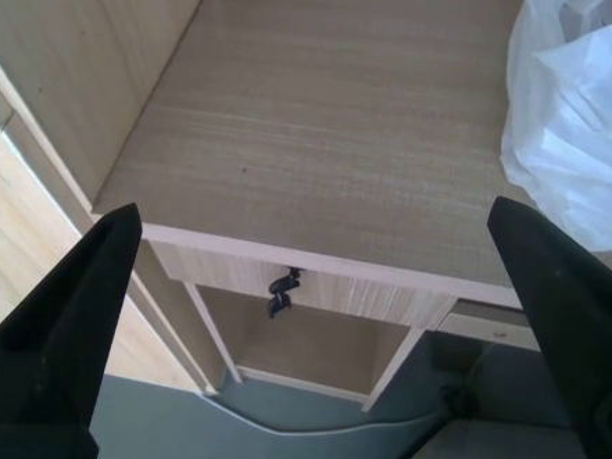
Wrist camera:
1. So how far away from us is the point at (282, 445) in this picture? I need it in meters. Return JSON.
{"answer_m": 0.911}
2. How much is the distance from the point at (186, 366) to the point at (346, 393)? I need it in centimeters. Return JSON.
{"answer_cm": 31.9}
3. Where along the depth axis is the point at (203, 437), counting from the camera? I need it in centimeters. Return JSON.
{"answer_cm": 91.2}
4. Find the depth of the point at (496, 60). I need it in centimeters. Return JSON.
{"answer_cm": 47.8}
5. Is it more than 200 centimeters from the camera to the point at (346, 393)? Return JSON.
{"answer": false}
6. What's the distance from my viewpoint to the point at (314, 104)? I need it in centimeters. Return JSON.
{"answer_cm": 43.3}
